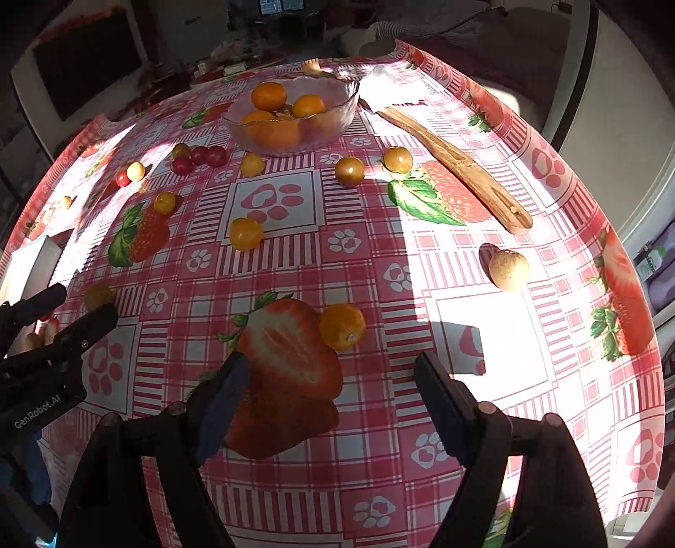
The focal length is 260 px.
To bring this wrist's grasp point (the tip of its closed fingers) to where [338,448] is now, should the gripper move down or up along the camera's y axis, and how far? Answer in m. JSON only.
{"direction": "down", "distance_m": 0.036}

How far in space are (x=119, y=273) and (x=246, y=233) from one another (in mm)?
125

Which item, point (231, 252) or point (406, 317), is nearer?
point (406, 317)

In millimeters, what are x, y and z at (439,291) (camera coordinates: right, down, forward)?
(61, 2, 137)

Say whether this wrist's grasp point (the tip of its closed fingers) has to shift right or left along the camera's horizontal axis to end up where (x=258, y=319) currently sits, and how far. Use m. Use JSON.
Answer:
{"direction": "left", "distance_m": 0.040}

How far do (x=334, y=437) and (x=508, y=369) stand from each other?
0.319ft

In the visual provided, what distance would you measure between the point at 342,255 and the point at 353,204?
0.144 ft

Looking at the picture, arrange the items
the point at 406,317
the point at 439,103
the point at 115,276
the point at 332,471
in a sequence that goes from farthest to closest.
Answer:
the point at 439,103, the point at 115,276, the point at 406,317, the point at 332,471

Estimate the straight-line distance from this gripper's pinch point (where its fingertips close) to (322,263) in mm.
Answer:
55

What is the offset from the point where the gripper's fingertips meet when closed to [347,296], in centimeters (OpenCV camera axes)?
(0.8, -3.2, 0.9)

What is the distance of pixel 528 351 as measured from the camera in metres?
0.114

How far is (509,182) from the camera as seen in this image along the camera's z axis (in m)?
0.174

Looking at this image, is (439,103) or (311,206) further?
(439,103)

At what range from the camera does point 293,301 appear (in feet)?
0.456

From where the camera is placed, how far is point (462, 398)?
0.246ft

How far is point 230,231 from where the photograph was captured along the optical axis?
14.8 cm

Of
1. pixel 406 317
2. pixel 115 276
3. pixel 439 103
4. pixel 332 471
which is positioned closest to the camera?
pixel 332 471

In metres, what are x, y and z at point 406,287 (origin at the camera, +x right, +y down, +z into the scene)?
(0.042, 0.000, 0.139)

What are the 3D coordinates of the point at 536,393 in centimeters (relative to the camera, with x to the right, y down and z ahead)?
(11.4, 5.9, 10.1)

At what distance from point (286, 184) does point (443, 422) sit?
184 mm

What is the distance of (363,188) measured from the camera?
0.179m

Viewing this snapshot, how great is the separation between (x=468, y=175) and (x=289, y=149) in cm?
14.7

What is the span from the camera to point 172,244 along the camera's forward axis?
0.550 feet

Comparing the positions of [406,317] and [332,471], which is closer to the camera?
[332,471]

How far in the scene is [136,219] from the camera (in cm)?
19.0

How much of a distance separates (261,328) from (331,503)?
0.315ft

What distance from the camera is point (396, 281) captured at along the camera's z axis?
14.1cm
